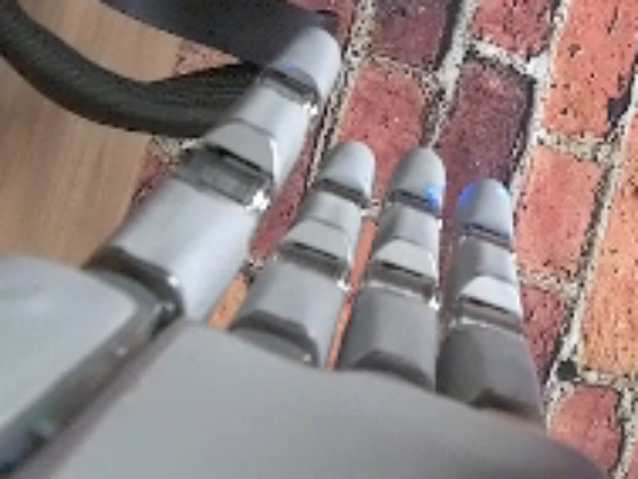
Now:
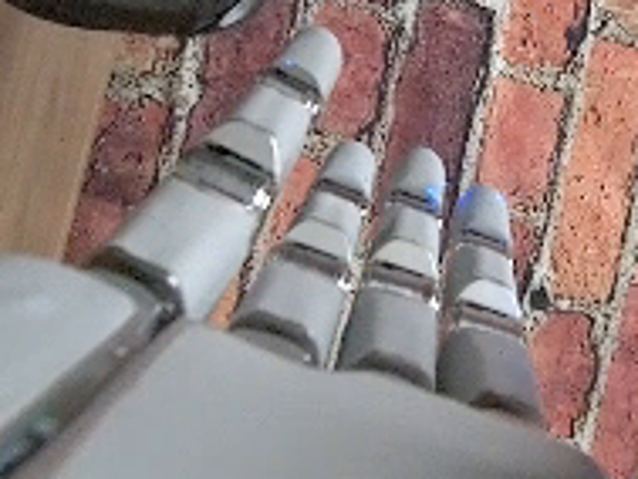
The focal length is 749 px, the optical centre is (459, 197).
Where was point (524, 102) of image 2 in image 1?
[561, 173]
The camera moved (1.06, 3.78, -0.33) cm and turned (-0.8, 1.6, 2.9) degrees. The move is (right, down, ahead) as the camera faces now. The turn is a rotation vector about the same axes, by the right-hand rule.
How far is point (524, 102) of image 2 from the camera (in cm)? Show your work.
Match in image 1: (561, 173)
Lens distortion: small, but non-square pixels can throw off triangulation
Depth ≈ 56.5 cm
